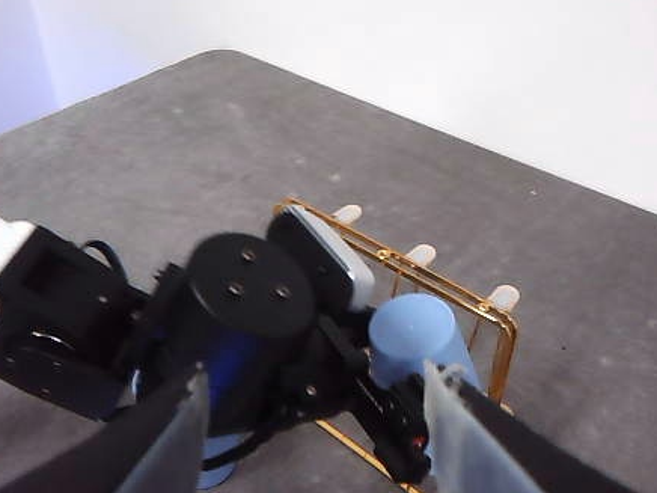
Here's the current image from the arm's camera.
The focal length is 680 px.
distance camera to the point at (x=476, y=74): 36.0 in.
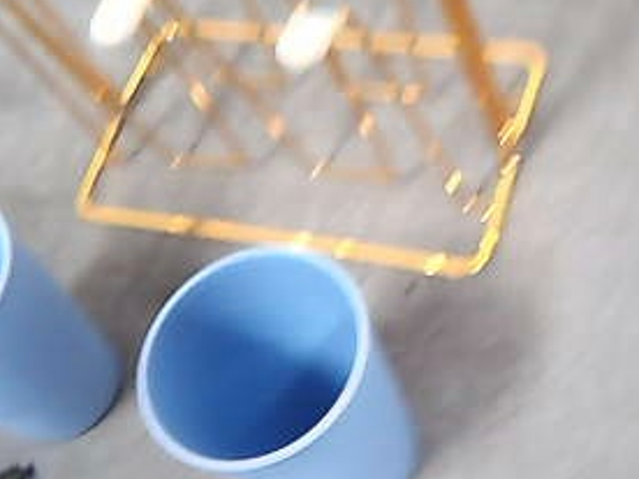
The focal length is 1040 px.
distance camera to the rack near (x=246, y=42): 22.8 in.
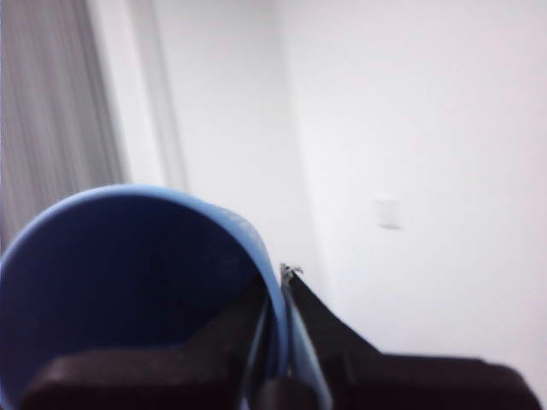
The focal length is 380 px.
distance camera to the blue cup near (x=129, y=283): 6.5 in.
